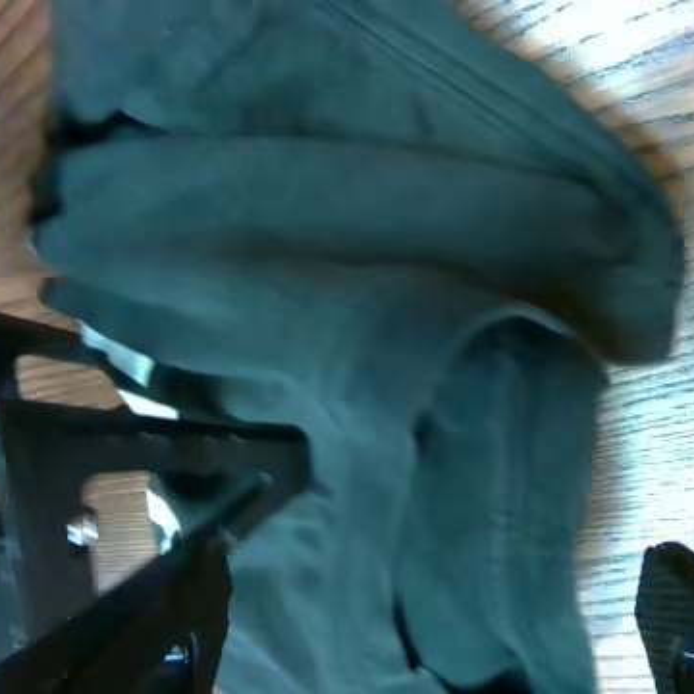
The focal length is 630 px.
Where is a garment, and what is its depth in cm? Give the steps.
Position in the image: (349, 224)
Edges: (128, 347), (667, 347)
Size in the image = 667 - 128 = 539 px
Actual size: about 17.8 cm
Depth = focal length * actual size / size in the image = 630 * 17.8 / 539 = 20.8 cm
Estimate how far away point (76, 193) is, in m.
0.222
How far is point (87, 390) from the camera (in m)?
0.277
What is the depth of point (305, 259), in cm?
19.5
